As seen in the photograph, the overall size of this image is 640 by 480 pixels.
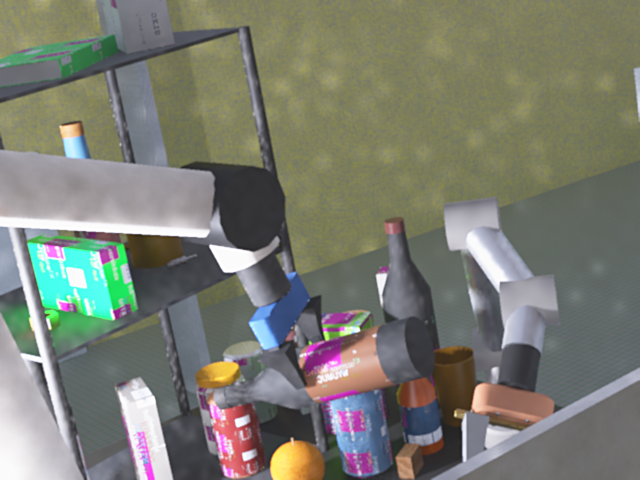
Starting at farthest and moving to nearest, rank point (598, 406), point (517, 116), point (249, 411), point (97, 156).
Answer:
point (517, 116), point (97, 156), point (249, 411), point (598, 406)

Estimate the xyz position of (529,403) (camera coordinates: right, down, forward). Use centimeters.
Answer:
(23.6, 18.4, 142.4)

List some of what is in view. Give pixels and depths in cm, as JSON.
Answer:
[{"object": "can", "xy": [237, 439], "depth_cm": 180.5}, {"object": "jar", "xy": [362, 434], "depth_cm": 174.7}]

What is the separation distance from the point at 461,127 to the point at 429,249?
595 mm

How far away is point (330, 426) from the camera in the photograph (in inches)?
75.85

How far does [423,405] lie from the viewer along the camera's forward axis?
178.8 cm

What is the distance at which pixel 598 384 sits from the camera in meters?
3.674

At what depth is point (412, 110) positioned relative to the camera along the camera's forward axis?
17.383 feet

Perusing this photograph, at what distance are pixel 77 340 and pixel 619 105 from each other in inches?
183.18

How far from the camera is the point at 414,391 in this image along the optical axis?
1.787 m

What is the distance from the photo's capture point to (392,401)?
2005mm

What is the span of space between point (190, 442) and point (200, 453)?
50 millimetres

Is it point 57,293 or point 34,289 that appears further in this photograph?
point 57,293

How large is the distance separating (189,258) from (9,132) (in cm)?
288.0

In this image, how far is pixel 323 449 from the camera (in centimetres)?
187.2

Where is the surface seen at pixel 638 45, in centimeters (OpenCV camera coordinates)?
(146.6, -89.5, 583.0)

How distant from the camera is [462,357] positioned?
6.235 feet

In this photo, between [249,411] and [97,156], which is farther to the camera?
[97,156]
